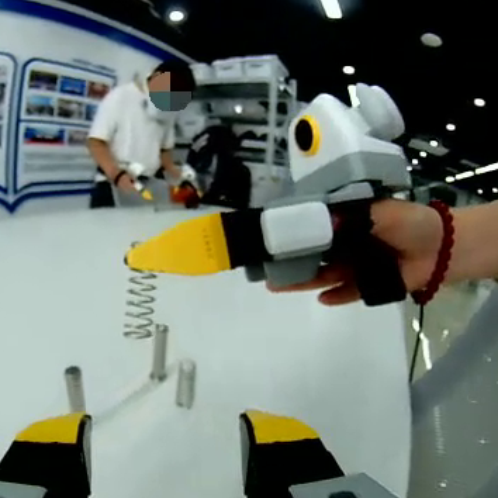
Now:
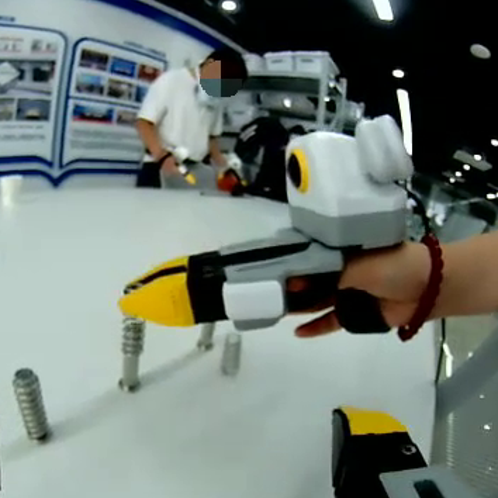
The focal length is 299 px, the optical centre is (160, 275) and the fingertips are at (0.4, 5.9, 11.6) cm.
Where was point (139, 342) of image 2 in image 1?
[79, 388]
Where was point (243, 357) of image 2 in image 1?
[198, 386]
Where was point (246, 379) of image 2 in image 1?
[202, 408]
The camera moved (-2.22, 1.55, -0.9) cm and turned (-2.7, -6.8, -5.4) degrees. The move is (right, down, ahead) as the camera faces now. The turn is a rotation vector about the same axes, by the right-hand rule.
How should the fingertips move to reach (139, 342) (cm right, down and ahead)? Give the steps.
In image 1: (79, 388)
Lens distortion: too large to triangulate
Depth by eye ≈ 20.2 cm
Right of the camera ≈ -1.4 cm
Down from the camera ≈ 4.7 cm
Offset = (right, down, depth) − fingertips = (-1.4, 4.7, 20.2) − (0.4, 5.9, 11.6) = (-1.8, -1.2, 8.6) cm
Between the fingers? no
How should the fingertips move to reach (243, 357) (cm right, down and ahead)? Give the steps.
In image 1: (198, 386)
Lens distortion: too large to triangulate
Depth by eye ≈ 27.3 cm
Right of the camera ≈ 8.0 cm
Down from the camera ≈ 8.0 cm
Offset = (right, down, depth) − fingertips = (8.0, 8.0, 27.3) − (0.4, 5.9, 11.6) = (7.6, 2.1, 15.7) cm
Between the fingers? no
